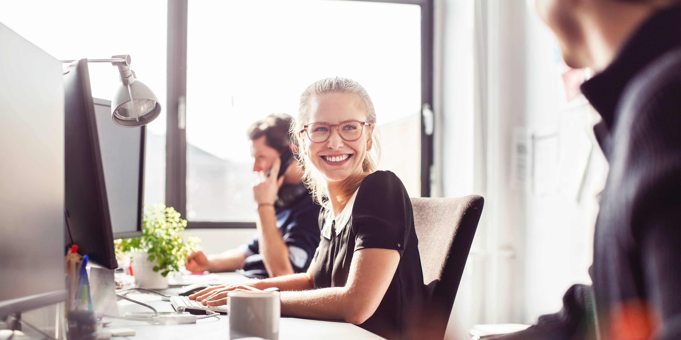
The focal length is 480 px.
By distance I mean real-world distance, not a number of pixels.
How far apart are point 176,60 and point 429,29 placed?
4.73 ft

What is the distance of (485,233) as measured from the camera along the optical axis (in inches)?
90.8

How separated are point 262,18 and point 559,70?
1556mm

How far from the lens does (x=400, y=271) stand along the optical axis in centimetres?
106

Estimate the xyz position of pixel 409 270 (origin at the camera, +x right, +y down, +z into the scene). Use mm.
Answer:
(156, 226, 1082)

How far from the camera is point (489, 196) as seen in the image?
2279 millimetres

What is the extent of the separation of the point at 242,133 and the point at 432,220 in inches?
64.2

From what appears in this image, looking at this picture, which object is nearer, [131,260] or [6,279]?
[6,279]

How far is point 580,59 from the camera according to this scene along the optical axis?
0.51 meters

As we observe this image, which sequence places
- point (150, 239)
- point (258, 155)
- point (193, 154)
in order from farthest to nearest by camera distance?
point (193, 154), point (258, 155), point (150, 239)

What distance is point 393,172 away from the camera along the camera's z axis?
1112mm

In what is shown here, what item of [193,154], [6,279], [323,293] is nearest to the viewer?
[6,279]

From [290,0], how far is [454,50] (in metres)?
0.96

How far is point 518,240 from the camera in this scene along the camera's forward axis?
2.27 m

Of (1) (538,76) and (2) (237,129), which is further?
(2) (237,129)

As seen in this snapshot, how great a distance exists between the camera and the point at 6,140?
563mm

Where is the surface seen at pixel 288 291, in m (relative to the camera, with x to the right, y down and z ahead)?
(-0.11, 0.25, 0.98)

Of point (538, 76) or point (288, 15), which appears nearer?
point (538, 76)

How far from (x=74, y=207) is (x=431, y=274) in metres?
0.74

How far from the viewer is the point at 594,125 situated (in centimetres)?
56

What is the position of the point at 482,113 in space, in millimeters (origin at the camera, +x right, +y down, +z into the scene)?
(698, -276, 2357)

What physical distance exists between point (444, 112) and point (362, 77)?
50cm

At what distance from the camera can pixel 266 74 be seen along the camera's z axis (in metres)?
2.63
